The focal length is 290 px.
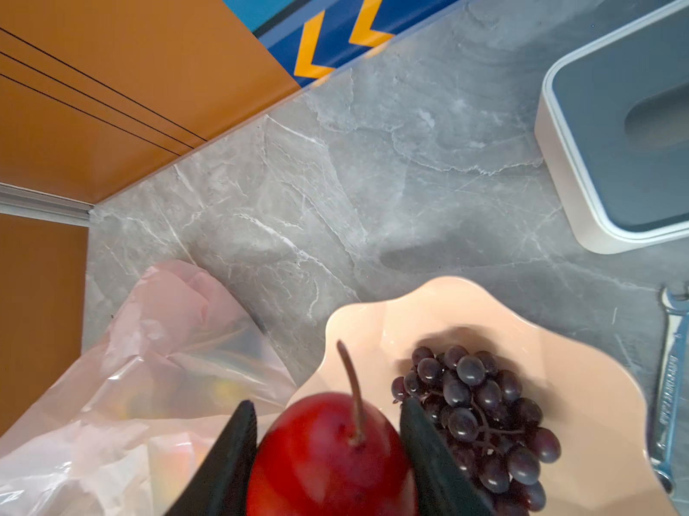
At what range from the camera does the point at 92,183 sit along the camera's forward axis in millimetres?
575

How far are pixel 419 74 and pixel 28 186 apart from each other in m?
0.751

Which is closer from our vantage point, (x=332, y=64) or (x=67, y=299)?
(x=332, y=64)

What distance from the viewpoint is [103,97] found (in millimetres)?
378

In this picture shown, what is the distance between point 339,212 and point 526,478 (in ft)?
0.843

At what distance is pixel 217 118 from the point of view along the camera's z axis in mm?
446

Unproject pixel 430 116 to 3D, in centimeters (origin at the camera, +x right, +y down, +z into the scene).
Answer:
(8.7, -13.6, 29.4)

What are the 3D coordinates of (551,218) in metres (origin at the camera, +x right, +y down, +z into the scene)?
(0.168, -0.031, 0.239)

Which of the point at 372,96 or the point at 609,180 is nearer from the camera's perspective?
the point at 609,180

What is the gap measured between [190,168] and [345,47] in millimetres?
303

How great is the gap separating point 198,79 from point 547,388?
0.484 metres

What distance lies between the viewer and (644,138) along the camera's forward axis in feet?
0.571

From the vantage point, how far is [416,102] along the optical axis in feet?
0.995

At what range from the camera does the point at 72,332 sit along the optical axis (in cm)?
61.8

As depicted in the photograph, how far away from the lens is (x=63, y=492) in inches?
9.46

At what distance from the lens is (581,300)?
227 millimetres

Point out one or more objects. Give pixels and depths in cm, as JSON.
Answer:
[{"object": "white-and-grey slotted box", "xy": [657, 125], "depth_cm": 17.2}, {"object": "steel wrench", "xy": [670, 379], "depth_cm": 20.0}]

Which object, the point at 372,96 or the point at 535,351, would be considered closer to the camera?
the point at 535,351
